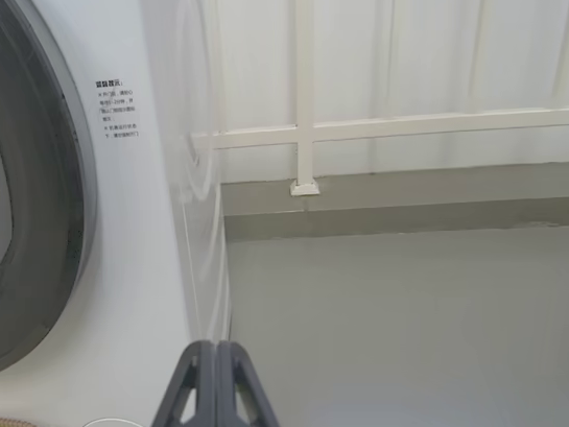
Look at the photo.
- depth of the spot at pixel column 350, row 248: 116.4 centimeters.
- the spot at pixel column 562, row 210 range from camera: 119.1 centimeters.
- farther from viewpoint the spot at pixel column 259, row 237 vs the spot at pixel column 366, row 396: The spot at pixel column 259, row 237.
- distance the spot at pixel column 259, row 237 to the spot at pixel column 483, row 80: 59.7 centimeters.
